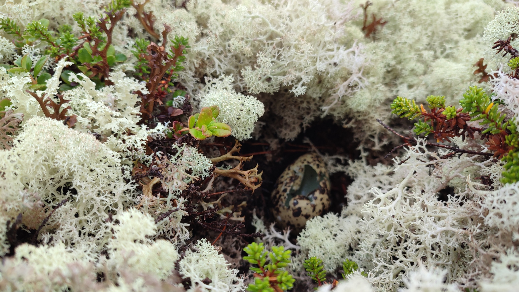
Which is at less depth: the reddish-brown stem at <428, 143> or the speckled bird egg at <301, 191>? the reddish-brown stem
From the viewpoint of this shot, is the small green sprout at <206, 124> under 13 centimeters away? Answer yes or no. no
Not the pixel distance, the real one: how far is the speckled bird egg at <301, 191> from the dry brown twig at <237, 171>? 5.1 centimeters
